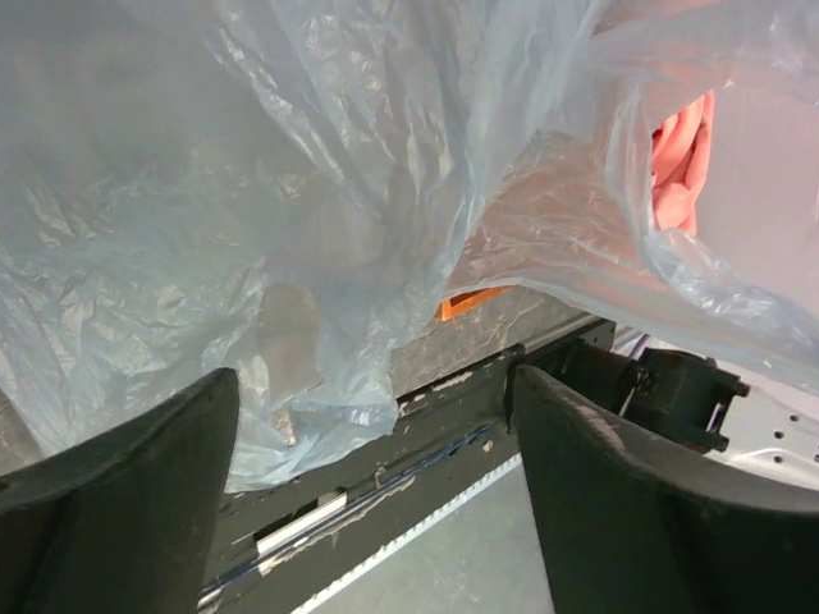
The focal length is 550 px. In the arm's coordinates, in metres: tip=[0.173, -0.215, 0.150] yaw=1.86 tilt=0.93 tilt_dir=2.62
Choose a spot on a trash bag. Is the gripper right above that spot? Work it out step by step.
Trash bag: at (178, 188)
Spot straight below the gripper: (155, 283)
Offset right in the image: about 0.015 m
Offset up in the image: about 0.041 m
Image right, in the arm's axes = (cos(yaw), sin(yaw)) = (cos(1.86), sin(1.86)) = (-0.285, 0.958)
Image up, in the arm's axes = (-sin(yaw), cos(yaw)) = (-0.958, -0.285)
Move = offset right * image right + offset up * image up = 0.015 * (-0.285, 0.958) + 0.041 * (-0.958, -0.285) = (-0.044, 0.003) m
Target = tip + move = (0.173, -0.215) + (-0.044, 0.003) = (0.129, -0.212) m
Distance to move = sqrt((-0.044)^2 + 0.003^2) = 0.044 m
Lined up (within 0.02 m)? 0.044 >= 0.02, so no
